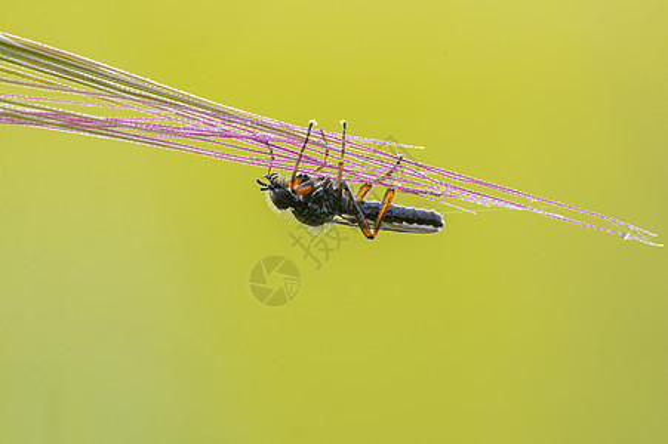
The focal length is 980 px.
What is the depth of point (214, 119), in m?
0.03
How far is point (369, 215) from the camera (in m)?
0.05
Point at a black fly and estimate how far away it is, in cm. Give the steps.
Location: (342, 202)
Opposite edges: (258, 179), (442, 227)
Size in pixels = sqrt((442 - 258)**2 + (227 - 179)**2) = 190 px
Physical size ~ 1.0 cm
Distance = focal length * physical size / size in pixels = 980 * 1.0 / 190 = 5.2 cm
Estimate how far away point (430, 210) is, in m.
0.05
